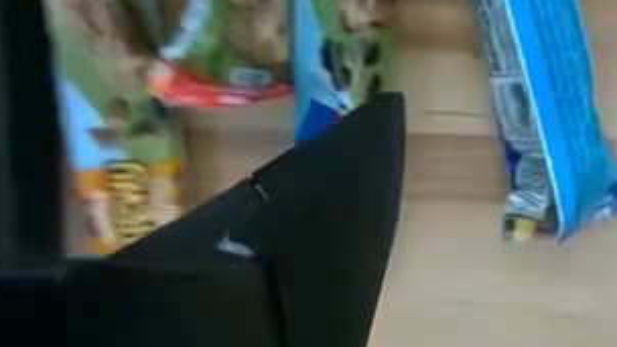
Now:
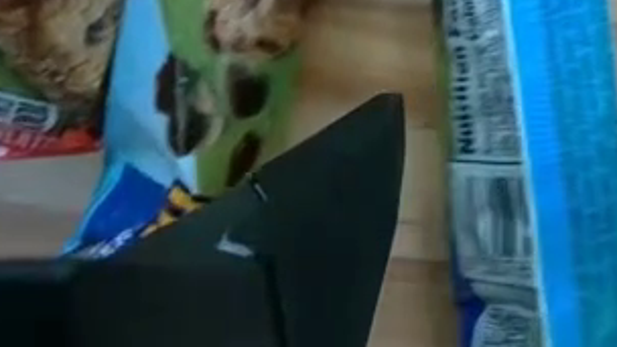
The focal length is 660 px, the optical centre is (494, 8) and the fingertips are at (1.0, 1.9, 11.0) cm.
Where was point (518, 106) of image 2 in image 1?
[517, 43]
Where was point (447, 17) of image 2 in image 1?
out of view
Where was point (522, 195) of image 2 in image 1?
[528, 92]
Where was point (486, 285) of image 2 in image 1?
[519, 144]
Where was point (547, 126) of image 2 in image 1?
[537, 52]
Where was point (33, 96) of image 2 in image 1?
[257, 68]
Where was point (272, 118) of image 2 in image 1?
[385, 64]
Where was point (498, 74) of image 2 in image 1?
[505, 26]
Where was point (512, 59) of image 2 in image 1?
[511, 18]
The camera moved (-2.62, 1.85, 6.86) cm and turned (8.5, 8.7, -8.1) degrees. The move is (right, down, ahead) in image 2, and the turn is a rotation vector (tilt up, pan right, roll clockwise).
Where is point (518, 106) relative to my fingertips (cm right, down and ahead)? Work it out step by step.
Match in image 1: (517, 43)
Lens distortion: small
Corrected for the turn = (517, 43) rotated by (-8.5, -8.7, 8.1) degrees = (404, 139)
Shift in x = 404 - 518 = -114 px
Pixels from centre = 404 - 494 = -90 px
Depth = (focal length * move right - pixels from centre * move ahead) / shift = (660 * (-2.62) - (-90) * 6.86) / (-114) = (-1729.2 - (-617.4)) / (-114) = -1111.8 / (-114) = 9.8 cm
Right of the camera = (x - centre x) * depth / focal length = (518 - 494) * 9.8 / 660 = 0.4 cm
Down from the camera = (y - centre y) * depth / focal length = (106 - 8) * 9.8 / 660 = 1.5 cm
Offset = (right, down, depth) - fingertips = (0.4, 1.5, 9.8) - (1.0, 1.9, 11.0) = (-0.6, -0.4, -1.2) cm
Between the fingers? yes
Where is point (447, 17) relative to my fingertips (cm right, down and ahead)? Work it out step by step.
Match in image 1: out of view, so can't triangulate
Estimated depth: about 10.4 cm
Right of the camera = (x - centre x) * depth / focal length = (447 - 494) * 10.4 / 660 = -0.7 cm
Down from the camera = (y - centre y) * depth / focal length = (17 - 8) * 10.4 / 660 = 0.1 cm
Offset = (right, down, depth) - fingertips = (-0.7, 0.1, 10.4) - (1.0, 1.9, 11.0) = (-1.7, -1.8, -0.6) cm
Between the fingers? no
